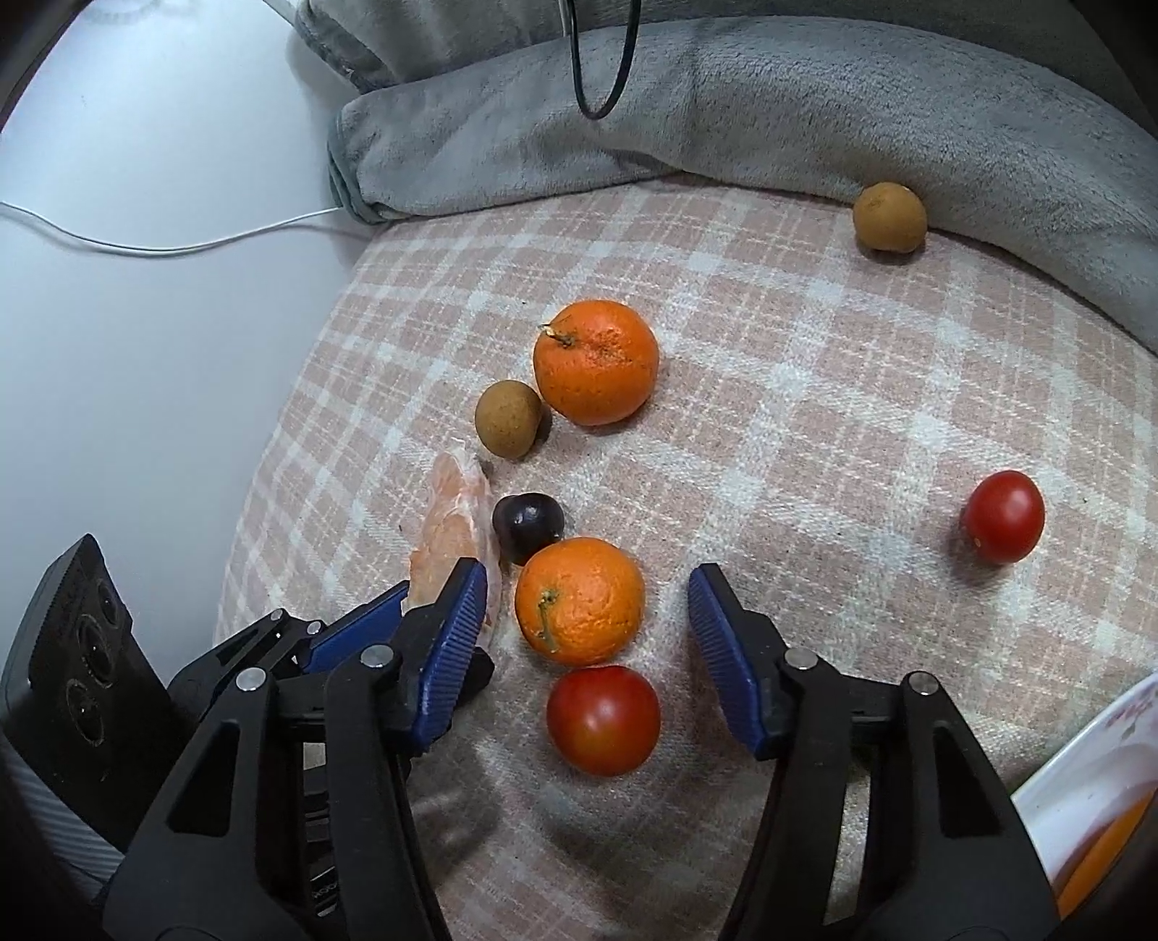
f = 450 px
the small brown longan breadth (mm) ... 24
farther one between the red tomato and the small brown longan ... small brown longan
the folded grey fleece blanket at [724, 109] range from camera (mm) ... 124
